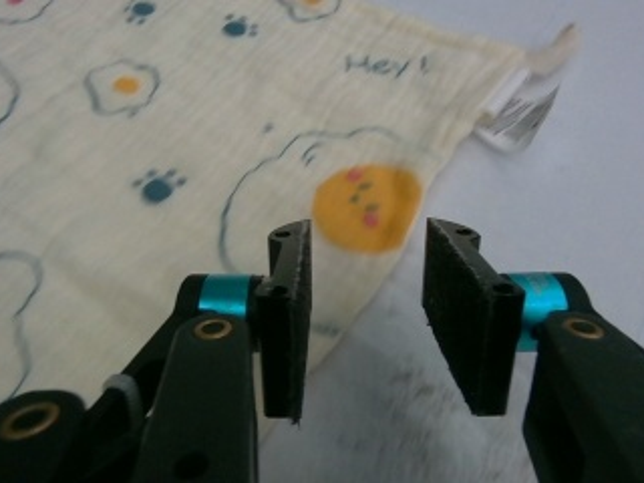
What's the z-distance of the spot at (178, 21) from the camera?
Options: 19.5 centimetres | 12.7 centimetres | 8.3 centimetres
19.5 centimetres
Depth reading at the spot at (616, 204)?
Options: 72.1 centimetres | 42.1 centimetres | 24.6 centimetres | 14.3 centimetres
14.3 centimetres
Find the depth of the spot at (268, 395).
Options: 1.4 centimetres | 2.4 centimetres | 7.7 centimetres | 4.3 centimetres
7.7 centimetres
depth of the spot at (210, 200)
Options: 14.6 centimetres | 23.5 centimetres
14.6 centimetres
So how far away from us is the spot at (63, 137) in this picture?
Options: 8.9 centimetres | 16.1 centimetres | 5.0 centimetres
16.1 centimetres
